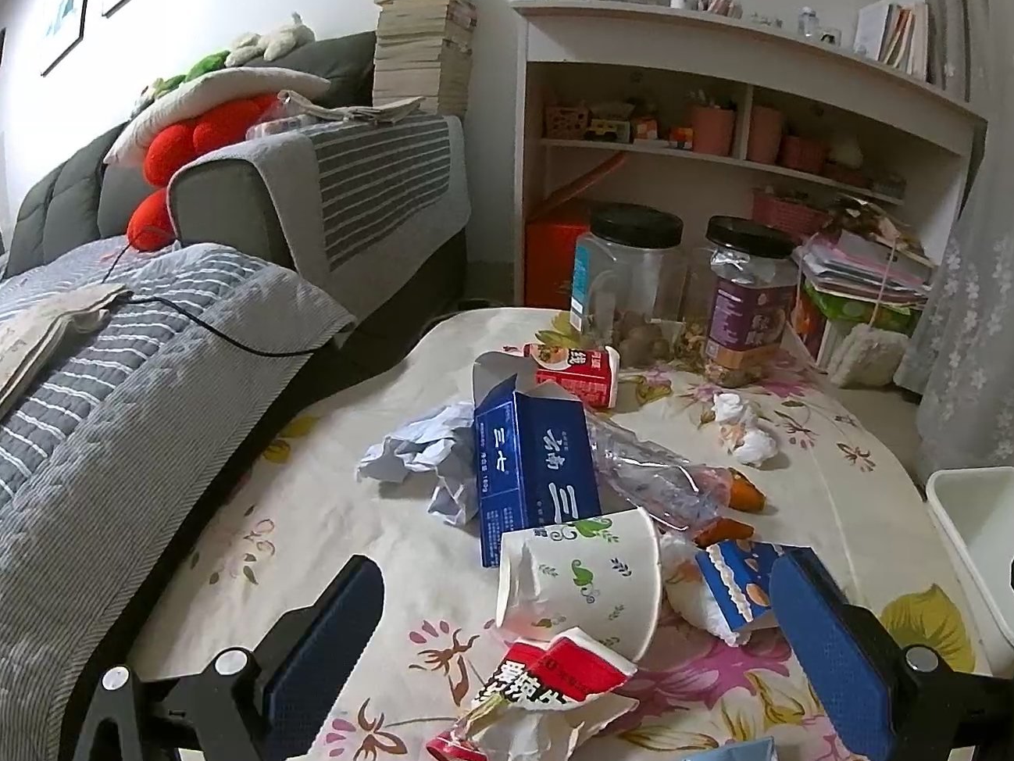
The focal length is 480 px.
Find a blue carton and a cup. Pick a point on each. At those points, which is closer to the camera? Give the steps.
Blue carton: at (532, 447), depth ≈ 30.5 cm
Cup: at (584, 573), depth ≈ 23.3 cm
Depths: 23.3 < 30.5
Closer: cup
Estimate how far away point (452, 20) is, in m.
0.761
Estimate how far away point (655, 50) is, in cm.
66.7
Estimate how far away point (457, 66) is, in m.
0.884
